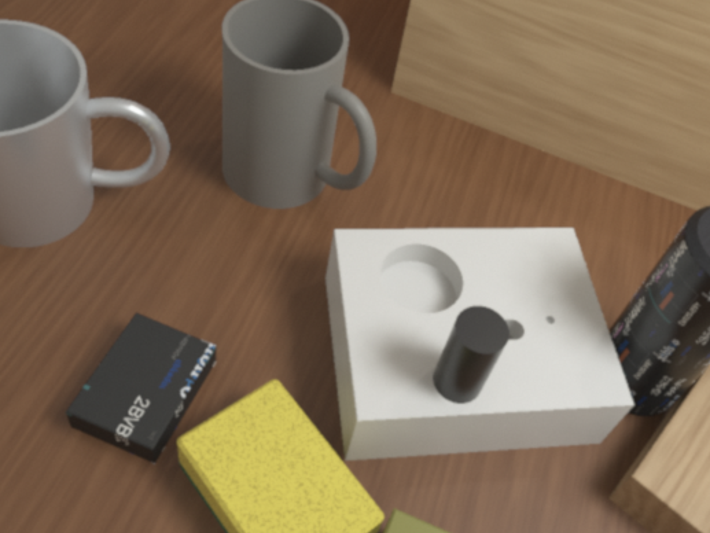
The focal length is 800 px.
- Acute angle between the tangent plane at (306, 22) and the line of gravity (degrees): 0
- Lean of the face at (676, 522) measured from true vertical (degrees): 1
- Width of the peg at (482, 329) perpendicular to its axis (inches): 1
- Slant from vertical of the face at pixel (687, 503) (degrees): 90
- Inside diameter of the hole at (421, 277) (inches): 2
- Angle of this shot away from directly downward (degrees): 37
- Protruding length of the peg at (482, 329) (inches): 2
